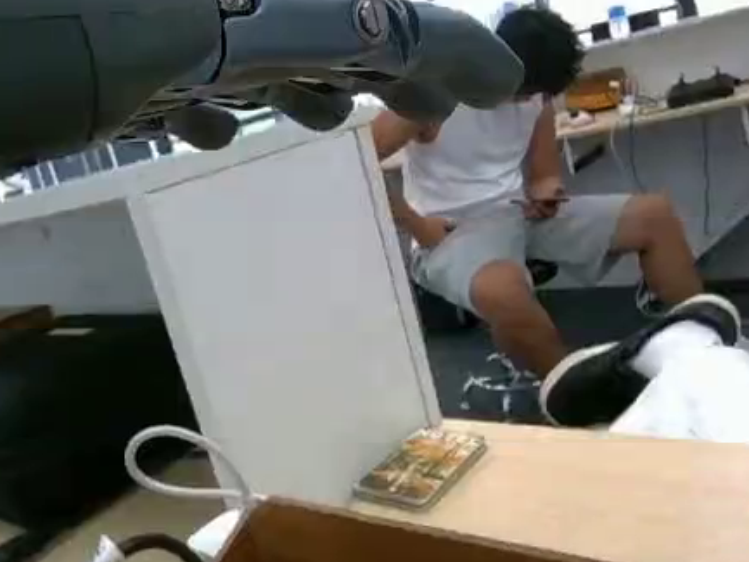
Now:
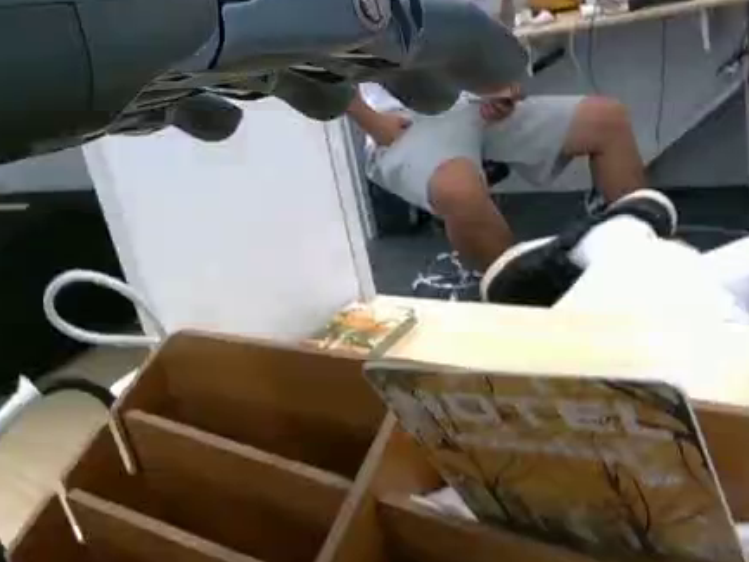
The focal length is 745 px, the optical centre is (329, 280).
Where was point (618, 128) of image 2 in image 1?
[666, 225]
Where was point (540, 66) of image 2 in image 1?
[581, 164]
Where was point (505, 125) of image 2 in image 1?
[550, 225]
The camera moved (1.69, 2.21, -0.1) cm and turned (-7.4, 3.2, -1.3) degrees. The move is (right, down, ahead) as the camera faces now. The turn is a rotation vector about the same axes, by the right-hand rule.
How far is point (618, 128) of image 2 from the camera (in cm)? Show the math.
Match in image 1: (666, 225)
Lens distortion: small
Corrected for the turn = (666, 225) rotated by (7.4, -3.2, 1.3) degrees = (625, 136)
Shift in y = 136 - 128 = 8 px, too small to triangulate
Depth by eye ≈ 176.2 cm
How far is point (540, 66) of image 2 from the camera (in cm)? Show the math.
Match in image 1: (581, 164)
Lens distortion: small
Corrected for the turn = (581, 164) rotated by (7.4, -3.2, 1.3) degrees = (545, 71)
Shift in x = 545 - 540 = 5 px, too small to triangulate
Depth by eye ≈ 224.6 cm
